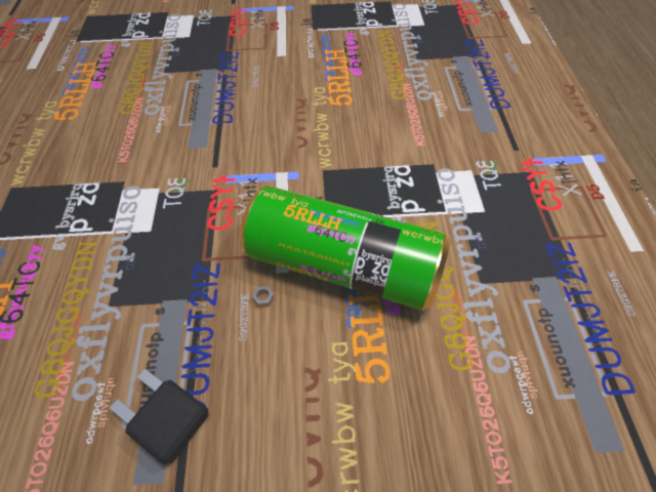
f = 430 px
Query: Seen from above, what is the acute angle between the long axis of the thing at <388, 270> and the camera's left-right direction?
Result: About 20°.
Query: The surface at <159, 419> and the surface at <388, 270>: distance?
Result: About 16.0 centimeters.
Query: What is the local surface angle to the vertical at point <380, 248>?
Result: About 69°.
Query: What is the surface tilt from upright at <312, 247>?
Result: About 44°.
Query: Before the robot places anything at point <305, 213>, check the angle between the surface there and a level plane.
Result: About 1°.
